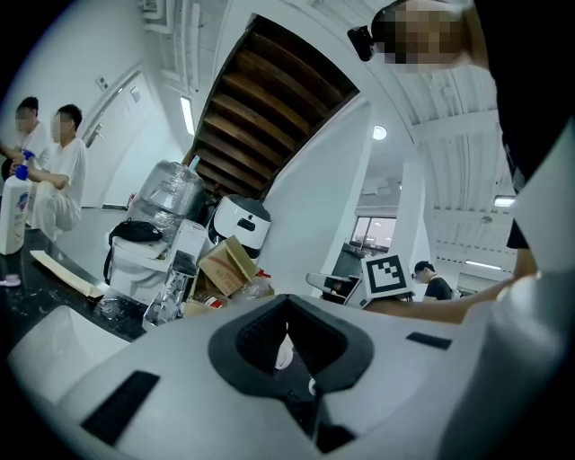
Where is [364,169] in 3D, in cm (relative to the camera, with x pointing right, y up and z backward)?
(55.2, 42.0, -84.8)

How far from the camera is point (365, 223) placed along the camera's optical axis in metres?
6.815

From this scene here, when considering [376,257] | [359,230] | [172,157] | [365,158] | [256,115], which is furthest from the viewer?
[359,230]

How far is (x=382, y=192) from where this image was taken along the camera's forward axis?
225.32 inches

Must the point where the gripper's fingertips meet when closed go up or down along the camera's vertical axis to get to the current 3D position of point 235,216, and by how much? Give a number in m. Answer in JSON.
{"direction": "up", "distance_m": 0.152}

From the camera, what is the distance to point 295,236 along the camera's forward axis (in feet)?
3.613

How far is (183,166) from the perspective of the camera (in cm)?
99.1

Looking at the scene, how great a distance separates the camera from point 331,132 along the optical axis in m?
1.385

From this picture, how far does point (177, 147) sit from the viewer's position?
115.91 inches

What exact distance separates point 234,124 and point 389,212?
7.644 meters

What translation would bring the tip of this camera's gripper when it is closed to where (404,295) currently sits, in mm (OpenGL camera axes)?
(151, -37, -29)

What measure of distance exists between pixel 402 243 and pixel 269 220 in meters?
1.353

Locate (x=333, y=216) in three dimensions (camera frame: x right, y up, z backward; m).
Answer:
(0.298, 0.072, -0.835)

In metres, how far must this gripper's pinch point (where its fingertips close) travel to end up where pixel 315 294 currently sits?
0.712

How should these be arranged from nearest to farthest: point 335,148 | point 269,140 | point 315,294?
point 315,294
point 335,148
point 269,140

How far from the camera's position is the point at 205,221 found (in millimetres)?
1772

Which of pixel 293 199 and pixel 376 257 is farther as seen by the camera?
pixel 293 199

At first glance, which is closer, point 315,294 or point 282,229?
point 315,294

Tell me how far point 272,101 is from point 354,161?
1134mm

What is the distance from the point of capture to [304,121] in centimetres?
135.1

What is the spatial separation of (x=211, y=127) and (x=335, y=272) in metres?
2.179

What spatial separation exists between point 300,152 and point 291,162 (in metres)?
0.251

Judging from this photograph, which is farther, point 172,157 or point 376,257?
point 172,157

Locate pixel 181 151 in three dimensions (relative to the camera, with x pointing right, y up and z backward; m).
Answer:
(-3.281, 2.413, -3.296)

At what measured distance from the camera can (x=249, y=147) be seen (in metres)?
1.665

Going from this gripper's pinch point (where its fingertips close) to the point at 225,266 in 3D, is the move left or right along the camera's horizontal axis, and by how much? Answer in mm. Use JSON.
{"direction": "left", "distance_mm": 403}

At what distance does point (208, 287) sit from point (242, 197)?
32.84 inches
